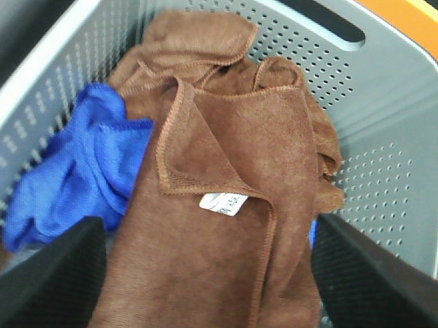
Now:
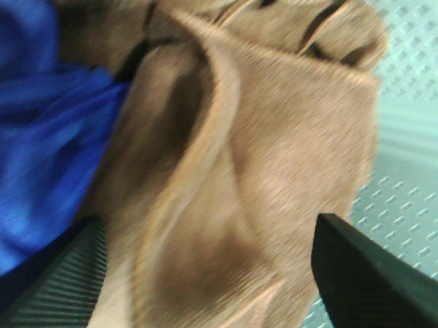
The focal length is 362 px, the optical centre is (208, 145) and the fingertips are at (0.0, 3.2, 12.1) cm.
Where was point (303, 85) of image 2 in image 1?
[258, 105]
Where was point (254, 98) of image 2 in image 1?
[234, 121]
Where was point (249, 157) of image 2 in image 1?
[242, 152]
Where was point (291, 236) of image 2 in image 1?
[283, 192]
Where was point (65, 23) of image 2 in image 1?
[126, 105]
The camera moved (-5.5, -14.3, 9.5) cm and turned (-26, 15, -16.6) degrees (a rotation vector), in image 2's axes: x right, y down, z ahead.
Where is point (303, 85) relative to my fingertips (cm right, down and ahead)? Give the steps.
Same point in image 1: (258, 105)
Lens distortion: small
Corrected for the turn = (258, 105) rotated by (26, -15, 16.6) degrees = (200, -76)
Disparity in y = -76 - 85 = -161 px
Pixels from centre = -76 - 145 = -221 px
Depth = (focal length * move down - pixels from centre * move ahead) / disparity = (362 * (-14.3) - (-221) * 9.5) / (-161) = (-5176.6 - (-2099.5)) / (-161) = -3077.1 / (-161) = 19.1 cm
Right of the camera = (x - centre x) * depth / focal length = (303 - 208) * 19.1 / 362 = 5.0 cm
Down from the camera = (y - centre y) * depth / focal length = (85 - 145) * 19.1 / 362 = -3.2 cm
Offset = (right, down, depth) - fingertips = (5.0, -3.2, 19.1) - (0.0, 3.2, 12.1) = (5.0, -6.4, 7.0) cm
If I closed now, would that point be between the fingertips? no
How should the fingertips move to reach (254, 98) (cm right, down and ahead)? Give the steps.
Same point in image 1: (234, 121)
Lens distortion: small
Corrected for the turn = (234, 121) rotated by (26, -15, 16.6) degrees = (168, -67)
Disparity in y = -67 - 98 = -165 px
Pixels from centre = -67 - 145 = -212 px
Depth = (focal length * move down - pixels from centre * move ahead) / disparity = (362 * (-14.3) - (-212) * 9.5) / (-165) = (-5176.6 - (-2014)) / (-165) = -3162.6 / (-165) = 19.2 cm
Right of the camera = (x - centre x) * depth / focal length = (254 - 208) * 19.2 / 362 = 2.4 cm
Down from the camera = (y - centre y) * depth / focal length = (98 - 145) * 19.2 / 362 = -2.5 cm
Offset = (right, down, depth) - fingertips = (2.4, -2.5, 19.2) - (0.0, 3.2, 12.1) = (2.4, -5.7, 7.1) cm
If I closed now, would that point be between the fingertips? no
